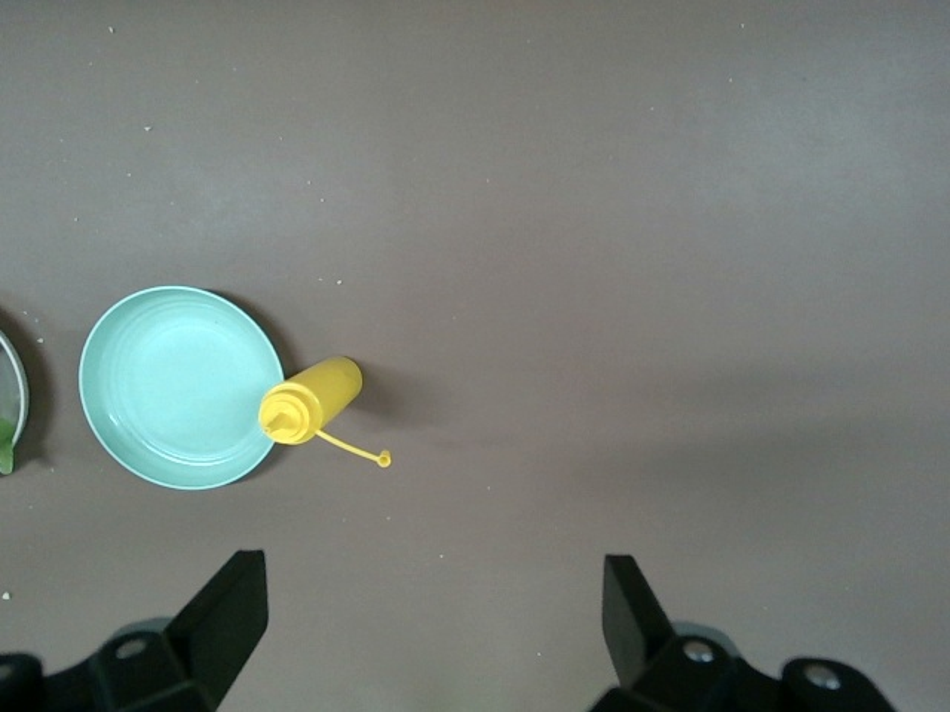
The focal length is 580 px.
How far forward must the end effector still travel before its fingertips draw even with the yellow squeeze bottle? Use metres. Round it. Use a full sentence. The along-axis distance from the fingertips to the yellow squeeze bottle works out to 0.25 meters.
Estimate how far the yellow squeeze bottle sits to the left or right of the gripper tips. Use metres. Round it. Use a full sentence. Seen from the wrist camera, the yellow squeeze bottle is offset from the fingertips by 0.11 meters to the left.
